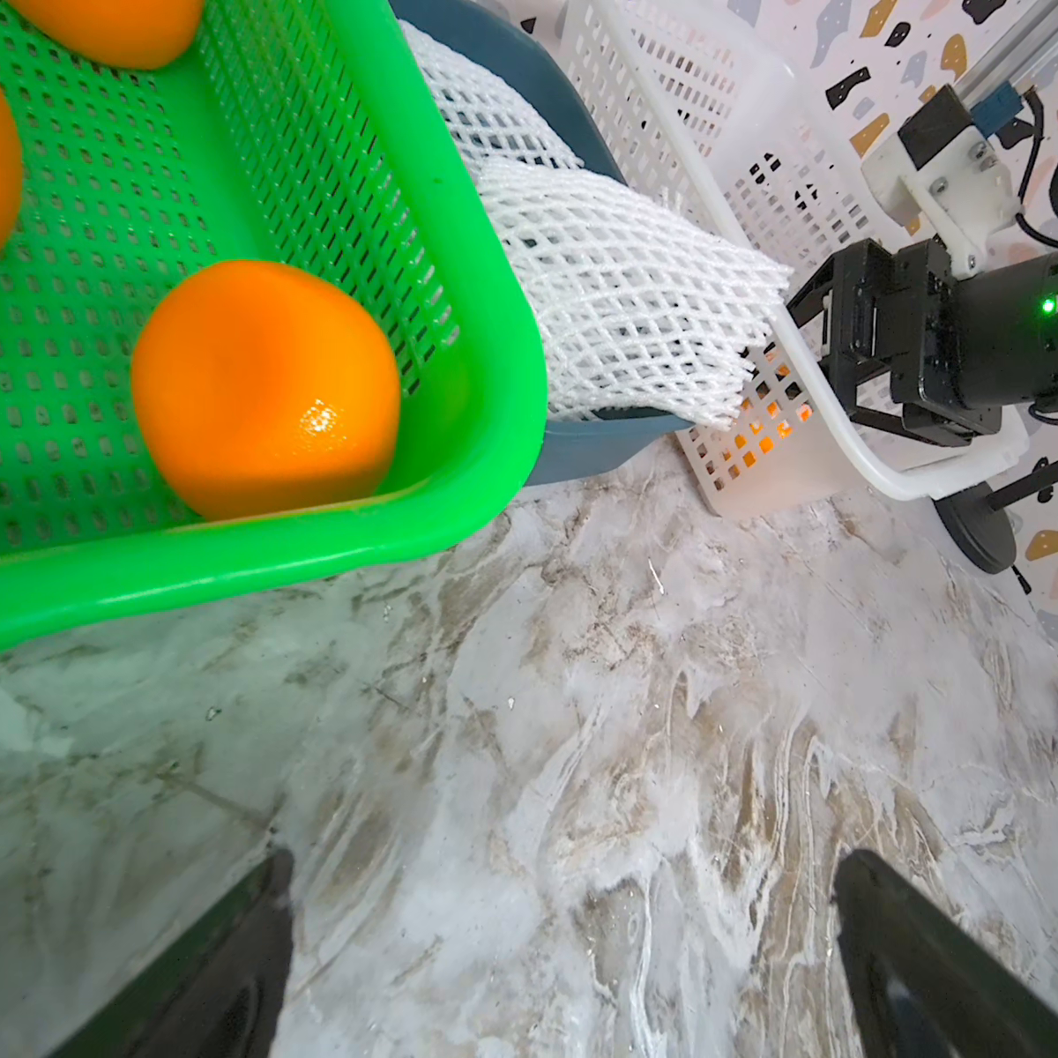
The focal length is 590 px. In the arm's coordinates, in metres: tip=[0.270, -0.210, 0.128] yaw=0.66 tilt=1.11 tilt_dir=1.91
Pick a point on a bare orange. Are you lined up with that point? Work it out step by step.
Bare orange: at (264, 365)
Where the gripper would land if lowered straight down: (357, 911)
Gap right in the image ≈ -0.065 m
Gap up in the image ≈ 0.112 m
Image right, in the arm's axes = (cos(yaw), sin(yaw)) = (cos(0.66), sin(0.66)) = (0.790, 0.613)
Image up, in the arm's axes = (-sin(yaw), cos(yaw)) = (-0.613, 0.790)
Move = gap right × image right + gap up × image up = -0.065 × (0.790, 0.613) + 0.112 × (-0.613, 0.790) = (-0.120, 0.049) m
Goal = tip + move = (0.270, -0.210) + (-0.120, 0.049) = (0.150, -0.161) m
Distance to move = √((-0.120)² + 0.049²) = 0.130 m
Lined up (within 0.02 m)? 0.130 ≥ 0.02, so no
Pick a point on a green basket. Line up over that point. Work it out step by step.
Green basket: at (281, 148)
Where the gripper would land if lowered straight down: (357, 911)
Gap right in the image ≈ -0.083 m
Gap up in the image ≈ 0.232 m
Image right, in the arm's axes = (cos(yaw), sin(yaw)) = (cos(0.66), sin(0.66)) = (0.790, 0.613)
Image up, in the arm's axes = (-sin(yaw), cos(yaw)) = (-0.613, 0.790)
Move = gap right × image right + gap up × image up = -0.083 × (0.790, 0.613) + 0.232 × (-0.613, 0.790) = (-0.208, 0.132) m
Goal = tip + move = (0.270, -0.210) + (-0.208, 0.132) = (0.062, -0.078) m
Distance to move = √((-0.208)² + 0.132²) = 0.246 m
Lined up already (within 0.02 m)? 0.246 ≥ 0.02, so no
